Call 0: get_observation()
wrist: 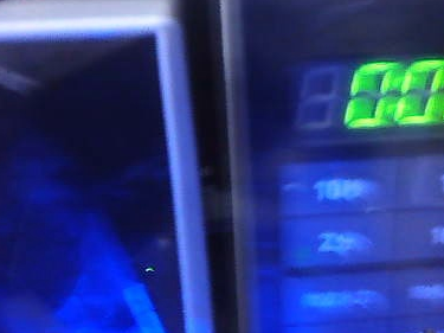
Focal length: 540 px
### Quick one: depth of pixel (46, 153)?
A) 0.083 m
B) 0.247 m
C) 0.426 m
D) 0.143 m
A)

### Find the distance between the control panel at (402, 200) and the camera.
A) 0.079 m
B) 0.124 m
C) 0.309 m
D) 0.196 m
B)

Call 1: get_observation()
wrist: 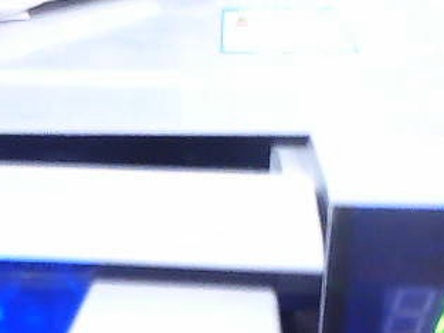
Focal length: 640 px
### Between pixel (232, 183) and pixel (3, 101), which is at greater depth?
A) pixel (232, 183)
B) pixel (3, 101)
B)

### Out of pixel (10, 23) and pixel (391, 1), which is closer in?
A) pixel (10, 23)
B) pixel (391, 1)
A)

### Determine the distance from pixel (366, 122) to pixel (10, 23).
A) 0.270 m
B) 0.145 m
B)

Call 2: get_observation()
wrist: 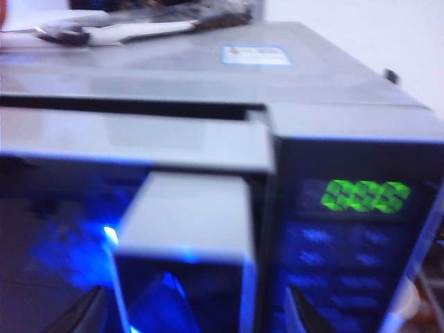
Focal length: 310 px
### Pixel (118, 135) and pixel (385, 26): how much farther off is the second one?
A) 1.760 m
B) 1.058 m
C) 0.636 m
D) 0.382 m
D)

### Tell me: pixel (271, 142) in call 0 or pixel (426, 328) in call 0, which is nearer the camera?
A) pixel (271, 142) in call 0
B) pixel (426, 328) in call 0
A)

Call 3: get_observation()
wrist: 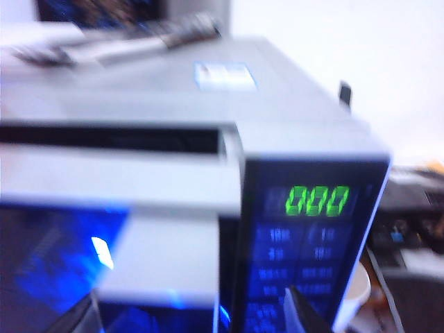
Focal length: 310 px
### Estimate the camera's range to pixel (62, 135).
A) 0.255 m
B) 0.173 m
B)

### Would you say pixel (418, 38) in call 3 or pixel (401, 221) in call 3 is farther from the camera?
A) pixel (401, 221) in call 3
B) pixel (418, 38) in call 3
B)

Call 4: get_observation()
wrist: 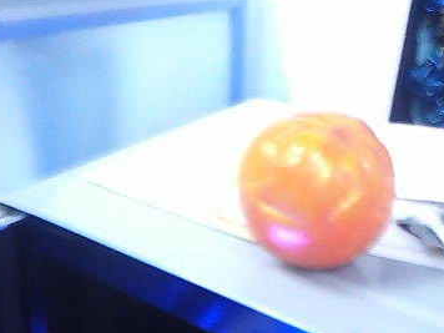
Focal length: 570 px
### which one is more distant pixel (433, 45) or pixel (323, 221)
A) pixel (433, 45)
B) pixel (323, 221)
A)

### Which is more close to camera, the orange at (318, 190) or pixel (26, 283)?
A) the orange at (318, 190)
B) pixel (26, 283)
A)

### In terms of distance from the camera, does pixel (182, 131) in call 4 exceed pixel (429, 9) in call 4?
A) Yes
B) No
B)

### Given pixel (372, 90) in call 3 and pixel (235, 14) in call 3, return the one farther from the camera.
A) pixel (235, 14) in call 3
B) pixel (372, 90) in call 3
B)

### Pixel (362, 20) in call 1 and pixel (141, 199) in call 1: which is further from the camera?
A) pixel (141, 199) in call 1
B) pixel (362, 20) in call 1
B)

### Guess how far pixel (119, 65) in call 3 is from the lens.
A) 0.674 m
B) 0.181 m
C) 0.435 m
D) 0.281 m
D)

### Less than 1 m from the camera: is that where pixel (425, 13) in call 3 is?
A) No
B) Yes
B)

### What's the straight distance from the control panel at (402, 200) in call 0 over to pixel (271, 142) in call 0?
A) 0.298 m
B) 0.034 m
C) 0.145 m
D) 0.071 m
B)

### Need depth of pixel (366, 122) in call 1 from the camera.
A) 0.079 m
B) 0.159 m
B)

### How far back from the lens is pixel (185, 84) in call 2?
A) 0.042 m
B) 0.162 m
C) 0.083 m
B)

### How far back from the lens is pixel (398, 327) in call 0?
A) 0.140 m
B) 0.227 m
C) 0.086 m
A)

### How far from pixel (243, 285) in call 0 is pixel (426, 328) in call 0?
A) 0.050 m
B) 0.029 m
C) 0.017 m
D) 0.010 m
A)

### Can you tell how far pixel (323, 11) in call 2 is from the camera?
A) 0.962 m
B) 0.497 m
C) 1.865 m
B)

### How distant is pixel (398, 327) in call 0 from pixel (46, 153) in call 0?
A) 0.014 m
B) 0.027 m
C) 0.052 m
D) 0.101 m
D)

